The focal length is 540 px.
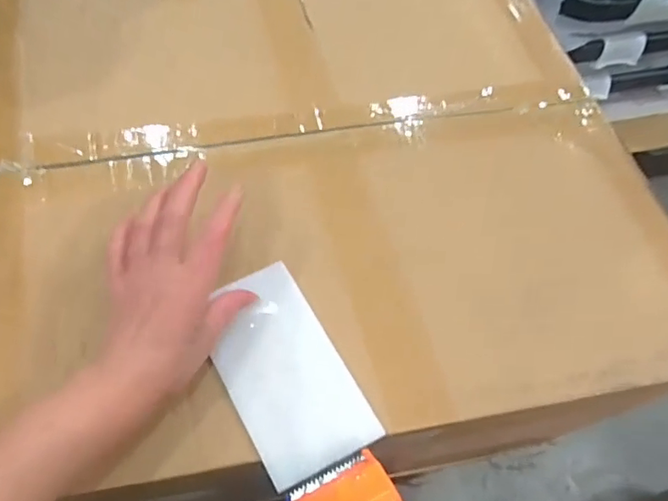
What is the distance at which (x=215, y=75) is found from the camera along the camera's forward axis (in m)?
0.513

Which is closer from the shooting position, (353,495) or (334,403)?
(353,495)

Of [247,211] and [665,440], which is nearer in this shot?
[247,211]

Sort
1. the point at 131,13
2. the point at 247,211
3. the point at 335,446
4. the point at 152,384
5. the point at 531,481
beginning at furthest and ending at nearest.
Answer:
1. the point at 531,481
2. the point at 131,13
3. the point at 247,211
4. the point at 335,446
5. the point at 152,384

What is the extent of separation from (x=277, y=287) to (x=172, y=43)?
300 millimetres

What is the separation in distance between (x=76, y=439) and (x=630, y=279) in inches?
16.25

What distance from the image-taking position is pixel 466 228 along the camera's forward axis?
1.498ft

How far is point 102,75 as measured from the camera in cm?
49.6

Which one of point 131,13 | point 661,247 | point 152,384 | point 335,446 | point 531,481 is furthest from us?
point 531,481

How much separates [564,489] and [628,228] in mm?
637

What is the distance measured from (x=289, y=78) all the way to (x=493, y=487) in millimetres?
756

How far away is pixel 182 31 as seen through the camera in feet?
1.777

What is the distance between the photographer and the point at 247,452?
328 millimetres

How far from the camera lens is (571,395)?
395mm

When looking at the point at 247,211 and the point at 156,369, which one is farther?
the point at 247,211

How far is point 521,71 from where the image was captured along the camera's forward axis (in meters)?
0.559

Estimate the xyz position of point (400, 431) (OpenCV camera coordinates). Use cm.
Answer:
(4.3, 12.0, 35.7)

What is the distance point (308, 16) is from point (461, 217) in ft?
0.861

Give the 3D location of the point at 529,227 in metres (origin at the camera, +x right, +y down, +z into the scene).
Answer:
(0.153, -0.016, 0.464)

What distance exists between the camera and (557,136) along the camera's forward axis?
51.7cm

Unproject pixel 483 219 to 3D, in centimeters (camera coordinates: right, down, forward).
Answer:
(11.7, -2.3, 46.5)

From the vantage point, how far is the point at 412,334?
39.8 centimetres

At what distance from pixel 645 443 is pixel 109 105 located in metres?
0.997
